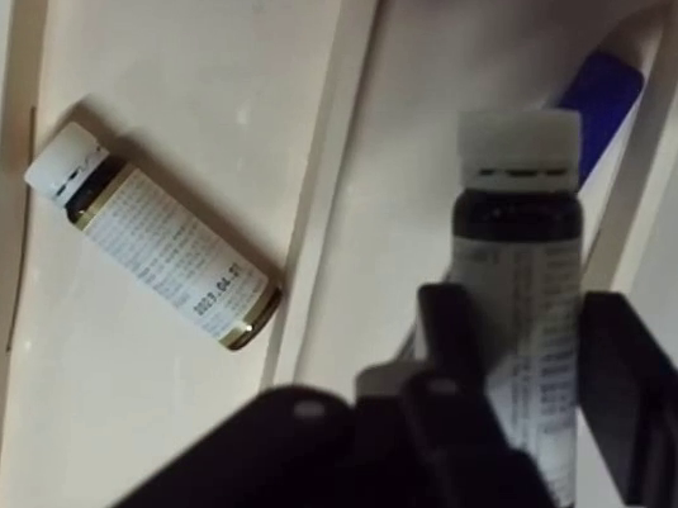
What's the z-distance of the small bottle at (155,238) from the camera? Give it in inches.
10.2
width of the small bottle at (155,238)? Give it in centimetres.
2.3
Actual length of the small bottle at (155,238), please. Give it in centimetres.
7.8
